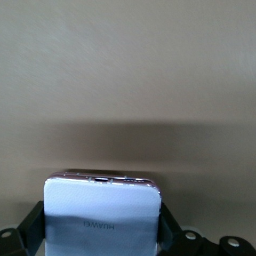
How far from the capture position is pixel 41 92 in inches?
5.63

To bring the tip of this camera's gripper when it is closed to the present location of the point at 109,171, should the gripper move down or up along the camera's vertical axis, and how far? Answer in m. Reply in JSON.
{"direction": "up", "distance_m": 0.031}

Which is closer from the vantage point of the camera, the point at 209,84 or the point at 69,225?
the point at 69,225

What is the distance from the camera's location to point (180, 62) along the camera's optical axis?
0.483 ft

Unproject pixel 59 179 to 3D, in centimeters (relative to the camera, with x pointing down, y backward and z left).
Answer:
(3.2, -12.5, 4.2)

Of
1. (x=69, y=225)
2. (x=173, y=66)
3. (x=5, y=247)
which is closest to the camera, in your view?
(x=5, y=247)

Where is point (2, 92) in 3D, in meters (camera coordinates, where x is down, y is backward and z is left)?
(-0.026, -0.142, 0.090)

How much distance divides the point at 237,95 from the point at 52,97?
13.4 cm

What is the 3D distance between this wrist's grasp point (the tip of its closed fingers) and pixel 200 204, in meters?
0.079

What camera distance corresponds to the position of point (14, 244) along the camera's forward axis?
0.312 ft

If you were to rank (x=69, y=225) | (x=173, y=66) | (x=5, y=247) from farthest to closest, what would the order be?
(x=173, y=66) > (x=69, y=225) > (x=5, y=247)

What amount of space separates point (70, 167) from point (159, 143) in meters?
0.070

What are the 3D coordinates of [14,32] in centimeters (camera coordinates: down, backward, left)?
(-6.5, -13.5, 7.7)

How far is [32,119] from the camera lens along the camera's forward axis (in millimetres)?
146

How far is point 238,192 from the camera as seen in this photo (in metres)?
0.167

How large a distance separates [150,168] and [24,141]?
96mm

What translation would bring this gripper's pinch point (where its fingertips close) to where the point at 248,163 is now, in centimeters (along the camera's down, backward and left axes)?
(-3.7, -0.1, -11.3)

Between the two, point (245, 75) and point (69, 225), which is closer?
point (69, 225)

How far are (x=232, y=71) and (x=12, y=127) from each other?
16.4cm

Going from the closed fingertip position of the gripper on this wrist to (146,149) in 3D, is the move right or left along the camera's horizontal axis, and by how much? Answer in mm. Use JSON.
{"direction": "right", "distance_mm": 35}

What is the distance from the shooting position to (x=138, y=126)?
15.2 centimetres

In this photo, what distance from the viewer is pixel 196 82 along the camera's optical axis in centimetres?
15.0

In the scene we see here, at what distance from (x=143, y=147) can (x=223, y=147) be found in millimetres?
61

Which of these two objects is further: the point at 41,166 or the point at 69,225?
the point at 41,166

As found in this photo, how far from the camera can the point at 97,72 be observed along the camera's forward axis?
5.66 inches

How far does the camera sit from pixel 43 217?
135mm

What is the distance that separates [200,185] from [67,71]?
0.431 feet
